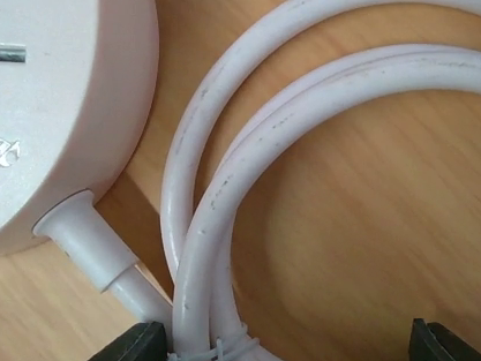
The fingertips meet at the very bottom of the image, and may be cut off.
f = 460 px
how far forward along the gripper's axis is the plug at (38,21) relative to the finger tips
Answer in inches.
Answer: approx. 0.6 in
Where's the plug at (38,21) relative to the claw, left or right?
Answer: left
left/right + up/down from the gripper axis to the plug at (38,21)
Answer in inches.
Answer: left 1.8 in, up 2.5 in
